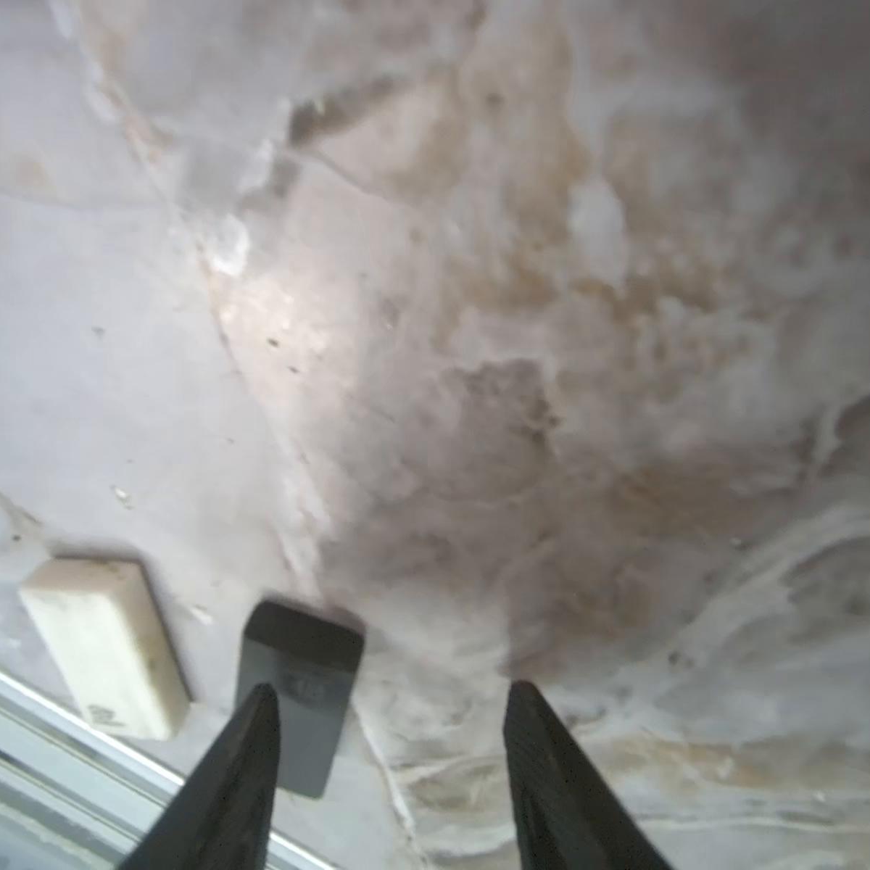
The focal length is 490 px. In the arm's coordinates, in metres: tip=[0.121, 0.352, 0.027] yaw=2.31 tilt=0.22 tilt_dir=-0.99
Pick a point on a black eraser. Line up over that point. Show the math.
Black eraser: at (304, 671)
Going straight down, the gripper lands at: (409, 659)
Offset right in the picture: about -0.019 m
Offset up in the picture: about 0.003 m
Picture right, in the arm's axes = (cos(yaw), sin(yaw)) = (cos(2.31), sin(2.31)) = (-0.674, 0.739)
Picture up, in the arm's axes = (-sin(yaw), cos(yaw)) = (-0.739, -0.674)
Move = offset right * picture right + offset up * picture up = -0.019 * (-0.674, 0.739) + 0.003 * (-0.739, -0.674) = (0.011, -0.016) m
Target = tip + move = (0.121, 0.352) + (0.011, -0.016) = (0.132, 0.336) m
Length of the move = sqrt(0.011^2 + (-0.016)^2) = 0.019 m
Already lined up (within 0.02 m)? 0.019 < 0.02, so yes
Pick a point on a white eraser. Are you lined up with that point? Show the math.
White eraser: at (108, 648)
Going straight down, the gripper lands at: (409, 659)
Offset right in the picture: about -0.064 m
Offset up in the picture: about 0.001 m
Picture right, in the arm's axes = (cos(yaw), sin(yaw)) = (cos(2.31), sin(2.31)) = (-0.674, 0.739)
Picture up, in the arm's axes = (-sin(yaw), cos(yaw)) = (-0.739, -0.674)
Move = offset right * picture right + offset up * picture up = -0.064 * (-0.674, 0.739) + 0.001 * (-0.739, -0.674) = (0.042, -0.048) m
Target = tip + move = (0.121, 0.352) + (0.042, -0.048) = (0.163, 0.304) m
Length of the move = sqrt(0.042^2 + (-0.048)^2) = 0.064 m
Lined up (within 0.02 m)? 0.064 >= 0.02, so no
